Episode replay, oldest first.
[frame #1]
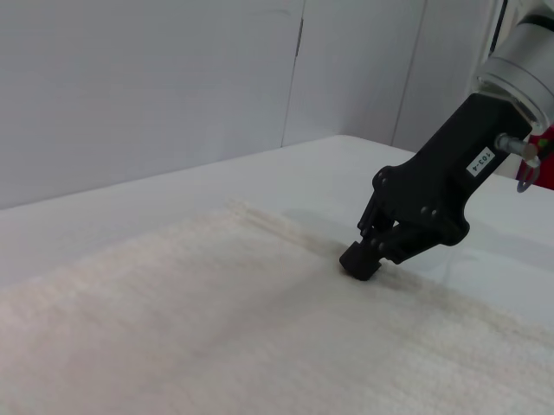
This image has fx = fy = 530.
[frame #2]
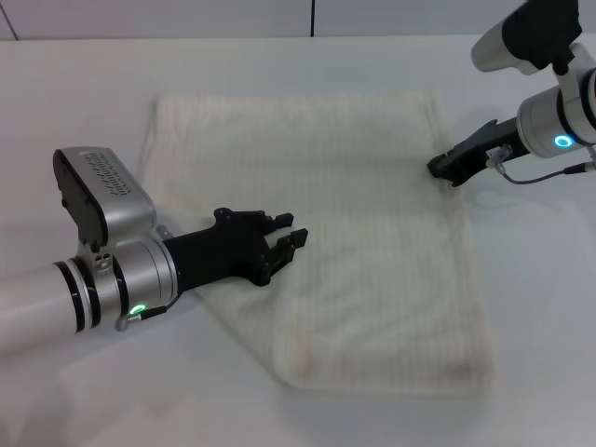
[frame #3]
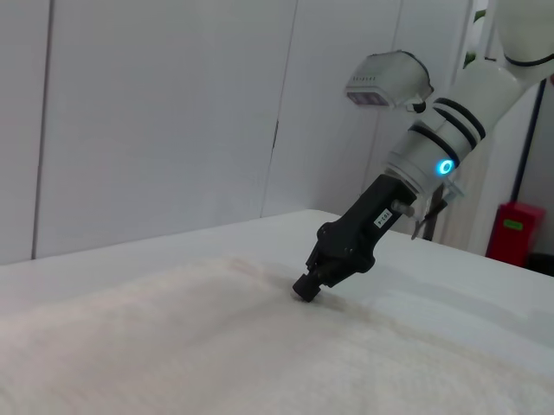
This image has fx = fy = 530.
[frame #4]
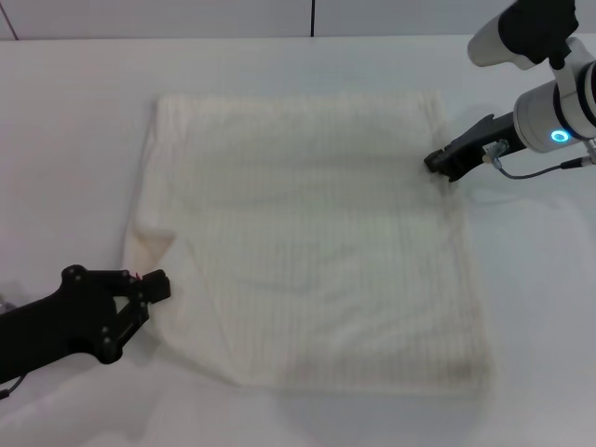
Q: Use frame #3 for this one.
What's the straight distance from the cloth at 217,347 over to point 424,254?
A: Approximately 48 centimeters
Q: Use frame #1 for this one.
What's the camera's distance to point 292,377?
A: Approximately 26 centimeters
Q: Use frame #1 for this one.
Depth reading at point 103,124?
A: Approximately 44 centimeters
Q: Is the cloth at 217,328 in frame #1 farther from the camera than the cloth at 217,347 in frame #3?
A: No
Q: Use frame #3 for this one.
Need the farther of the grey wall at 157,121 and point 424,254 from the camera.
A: Point 424,254
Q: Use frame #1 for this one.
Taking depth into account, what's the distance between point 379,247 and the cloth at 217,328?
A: Approximately 12 centimeters
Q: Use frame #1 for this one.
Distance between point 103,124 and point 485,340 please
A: Approximately 33 centimeters
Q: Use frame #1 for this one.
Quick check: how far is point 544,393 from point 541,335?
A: Approximately 7 centimeters
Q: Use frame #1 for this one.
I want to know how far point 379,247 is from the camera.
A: Approximately 34 centimeters
